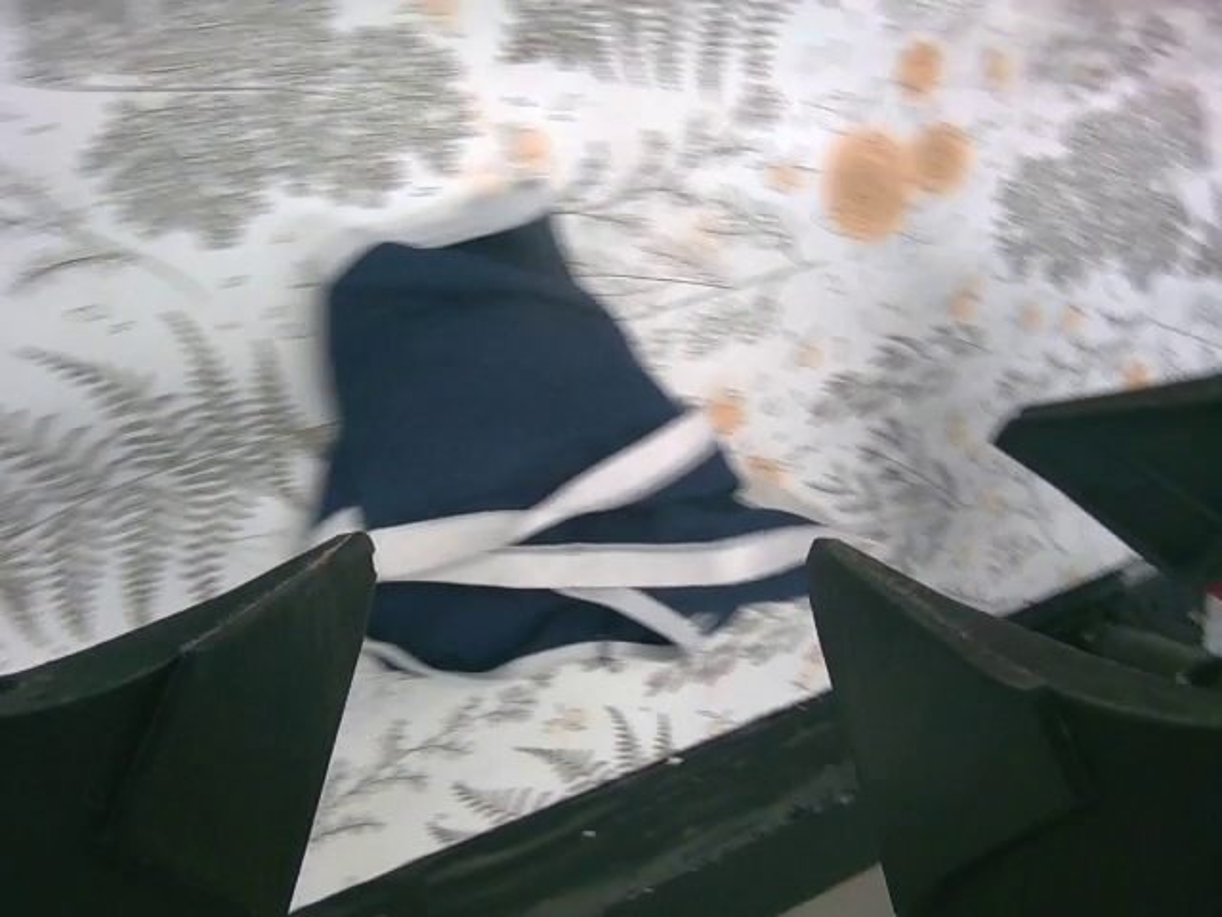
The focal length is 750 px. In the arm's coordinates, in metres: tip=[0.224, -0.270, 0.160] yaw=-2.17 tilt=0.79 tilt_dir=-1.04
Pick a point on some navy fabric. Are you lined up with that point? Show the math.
Navy fabric: at (485, 381)
Spot straight below the gripper: (457, 460)
Error right in the picture ~ 0.009 m
Error up in the picture ~ 0.027 m
Picture right, in the arm's axes = (cos(yaw), sin(yaw)) = (cos(-2.17), sin(-2.17)) = (-0.564, -0.826)
Picture up, in the arm's axes = (-sin(yaw), cos(yaw)) = (0.826, -0.564)
Move = error right * picture right + error up * picture up = 0.009 * (-0.564, -0.826) + 0.027 * (0.826, -0.564) = (0.017, -0.023) m
Goal = tip + move = (0.224, -0.270) + (0.017, -0.023) = (0.241, -0.293) m
Distance to move = sqrt(0.017**2 + (-0.023)**2) = 0.029 m
Lined up (within 0.02 m)? 0.029 >= 0.02, so no
